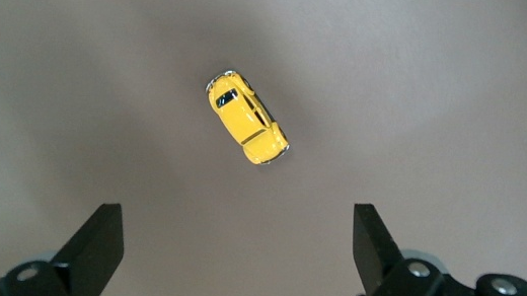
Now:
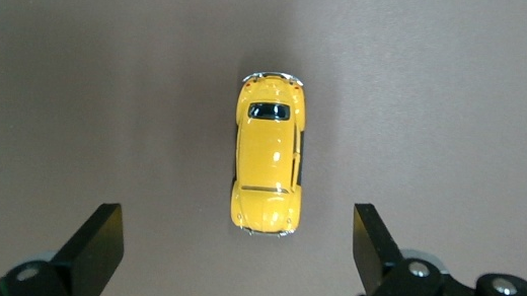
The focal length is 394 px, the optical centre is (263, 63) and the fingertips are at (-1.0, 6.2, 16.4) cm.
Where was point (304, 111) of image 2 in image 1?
[246, 85]
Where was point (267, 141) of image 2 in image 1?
[238, 112]
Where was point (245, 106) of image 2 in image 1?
[214, 103]
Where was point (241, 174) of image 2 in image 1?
[236, 137]
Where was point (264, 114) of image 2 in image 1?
[228, 99]
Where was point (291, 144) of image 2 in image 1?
[248, 106]
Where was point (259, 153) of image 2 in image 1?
[238, 121]
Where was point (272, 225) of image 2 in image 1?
[275, 152]
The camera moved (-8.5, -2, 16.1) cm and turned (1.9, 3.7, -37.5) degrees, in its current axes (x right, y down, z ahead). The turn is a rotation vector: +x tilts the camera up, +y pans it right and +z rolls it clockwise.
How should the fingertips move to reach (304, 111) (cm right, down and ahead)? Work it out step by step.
In image 1: (246, 85)
Lens distortion: small
Corrected for the turn = (246, 85) rotated by (-1.9, -3.7, 37.5) degrees = (208, 74)
Parallax in x = 208 - 304 = -96 px
Pixels from centre = 208 - 263 = -55 px
Depth = (focal length * move right - pixels from centre * move ahead) / parallax = (394 * (-8.5) - (-55) * 16.1) / (-96) = (-3349 - (-885.5)) / (-96) = -2463.5 / (-96) = 25.7 cm
Right of the camera = (x - centre x) * depth / focal length = (304 - 263) * 25.7 / 394 = 2.7 cm
Down from the camera = (y - centre y) * depth / focal length = (111 - 63) * 25.7 / 394 = 3.1 cm
From the fingertips = (right, down, depth) - fingertips = (2.7, 3.1, 25.7) - (-1.0, 6.2, 16.4) = (3.7, -3.1, 9.3) cm
Between the fingers? no
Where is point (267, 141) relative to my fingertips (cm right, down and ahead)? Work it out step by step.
In image 1: (238, 112)
Lens distortion: small
Corrected for the turn = (238, 112) rotated by (-1.9, -3.7, 37.5) degrees = (185, 91)
Parallax in x = 185 - 267 = -82 px
Pixels from centre = 185 - 263 = -78 px
Depth = (focal length * move right - pixels from centre * move ahead) / parallax = (394 * (-8.5) - (-78) * 16.1) / (-82) = (-3349 - (-1255.8)) / (-82) = -2093.2 / (-82) = 25.5 cm
Right of the camera = (x - centre x) * depth / focal length = (267 - 263) * 25.5 / 394 = 0.3 cm
Down from the camera = (y - centre y) * depth / focal length = (141 - 63) * 25.5 / 394 = 5.0 cm
From the fingertips = (right, down, depth) - fingertips = (0.3, 5.0, 25.5) - (-1.0, 6.2, 16.4) = (1.3, -1.2, 9.1) cm
Between the fingers? no
